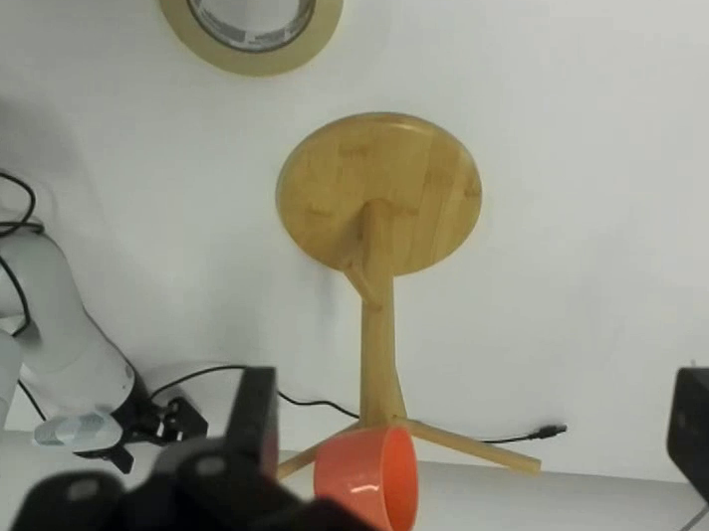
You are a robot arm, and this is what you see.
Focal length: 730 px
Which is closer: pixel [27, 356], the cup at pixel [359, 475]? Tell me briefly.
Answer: Going with the cup at pixel [359, 475].
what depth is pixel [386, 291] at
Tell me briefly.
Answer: Somewhere near 52.4 centimeters.
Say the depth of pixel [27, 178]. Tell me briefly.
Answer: About 59.9 centimeters.
